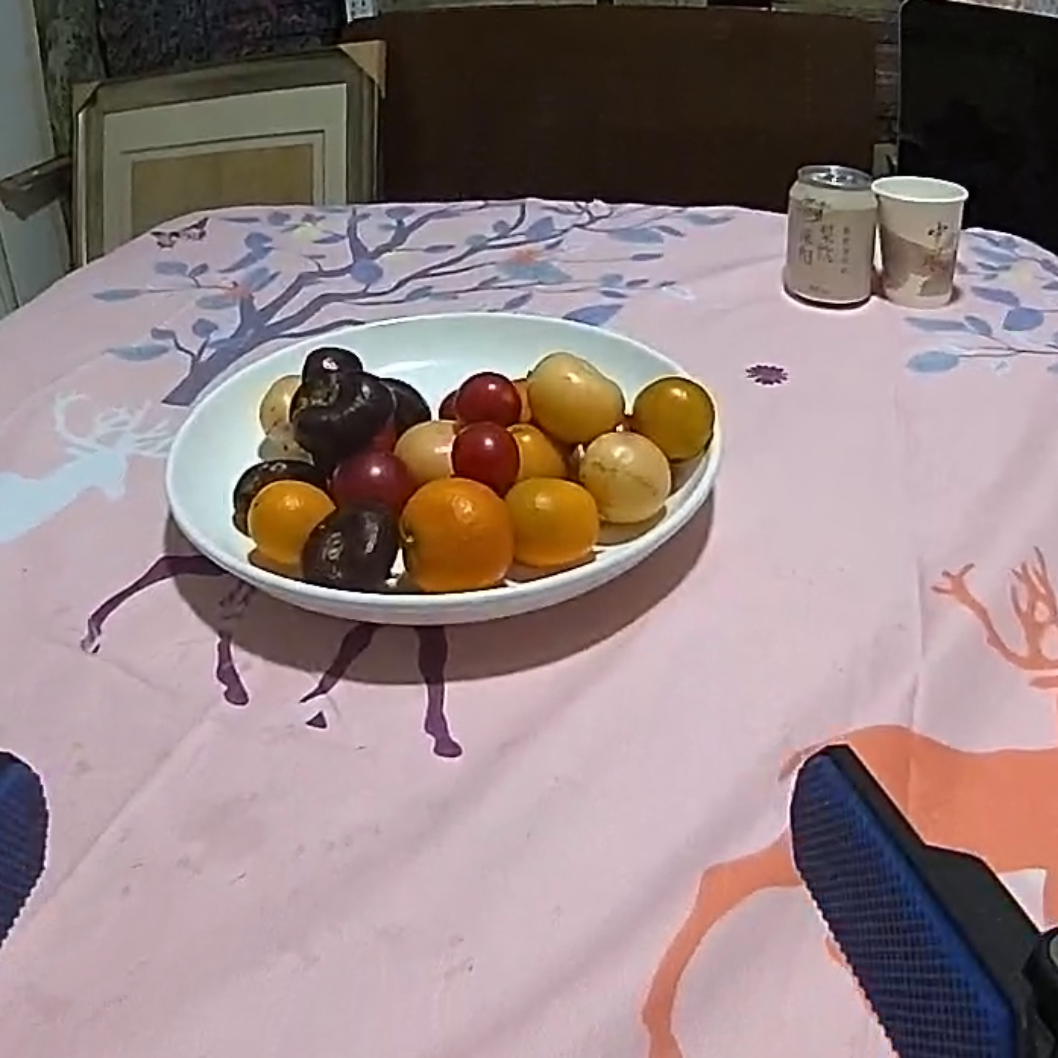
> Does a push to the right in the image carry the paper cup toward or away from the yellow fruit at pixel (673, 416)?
away from
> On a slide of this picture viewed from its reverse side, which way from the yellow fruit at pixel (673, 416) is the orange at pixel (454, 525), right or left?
right
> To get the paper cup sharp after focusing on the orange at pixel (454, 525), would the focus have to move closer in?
no
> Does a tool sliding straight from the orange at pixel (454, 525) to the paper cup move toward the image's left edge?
no
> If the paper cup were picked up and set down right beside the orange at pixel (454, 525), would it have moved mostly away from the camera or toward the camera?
toward the camera
